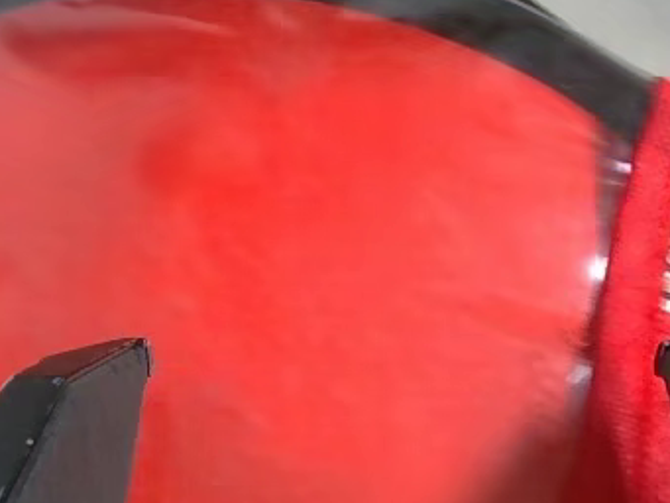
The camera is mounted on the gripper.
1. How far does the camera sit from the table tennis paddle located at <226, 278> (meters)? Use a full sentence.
The table tennis paddle located at <226, 278> has a depth from the camera of 0.13 meters.
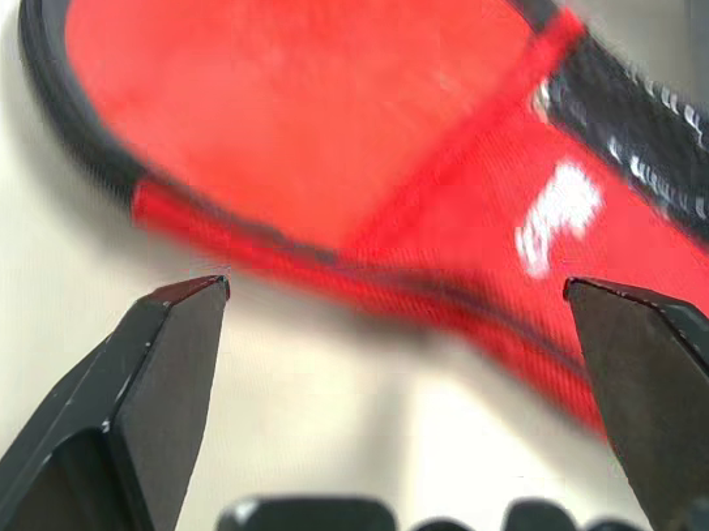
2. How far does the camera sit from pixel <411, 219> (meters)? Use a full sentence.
Pixel <411, 219> has a depth from the camera of 0.14 meters.
